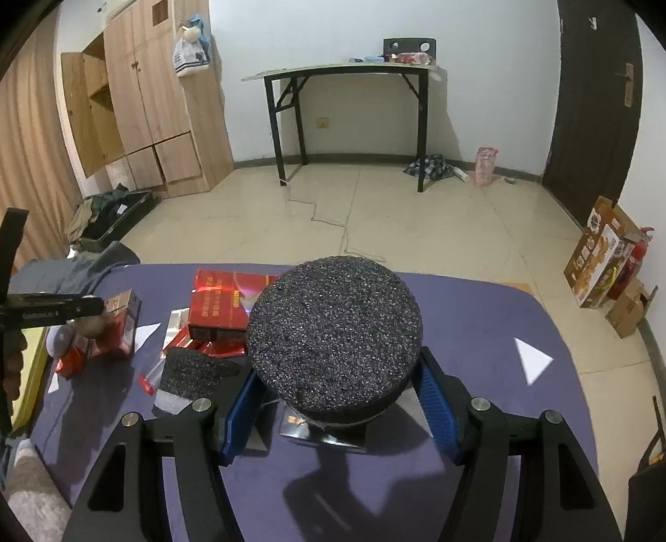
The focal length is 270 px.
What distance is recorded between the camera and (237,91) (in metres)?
1.514

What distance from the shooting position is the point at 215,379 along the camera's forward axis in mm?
140

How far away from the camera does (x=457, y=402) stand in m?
0.071

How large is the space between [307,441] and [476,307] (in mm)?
196

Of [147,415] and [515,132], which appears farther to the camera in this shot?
[515,132]

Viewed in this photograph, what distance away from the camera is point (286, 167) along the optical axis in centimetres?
180.1

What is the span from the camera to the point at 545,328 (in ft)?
0.693

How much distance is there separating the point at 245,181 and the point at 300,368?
1860 millimetres

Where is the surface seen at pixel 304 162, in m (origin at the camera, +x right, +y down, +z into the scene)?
(-0.202, -0.764, 1.789)

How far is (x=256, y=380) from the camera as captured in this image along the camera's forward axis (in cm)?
8.9

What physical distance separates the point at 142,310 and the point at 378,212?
114.7cm

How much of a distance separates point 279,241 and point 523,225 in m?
1.229

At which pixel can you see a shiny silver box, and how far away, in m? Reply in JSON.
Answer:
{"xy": [333, 433], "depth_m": 0.148}

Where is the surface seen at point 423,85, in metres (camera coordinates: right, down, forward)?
(0.409, -0.870, 0.988)

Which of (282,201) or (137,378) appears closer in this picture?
(137,378)

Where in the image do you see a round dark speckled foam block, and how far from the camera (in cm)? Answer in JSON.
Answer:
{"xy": [335, 337], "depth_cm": 8.5}

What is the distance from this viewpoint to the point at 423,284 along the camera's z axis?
26.6 centimetres

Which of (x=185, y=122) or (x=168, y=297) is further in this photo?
(x=185, y=122)

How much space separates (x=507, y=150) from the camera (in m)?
1.426
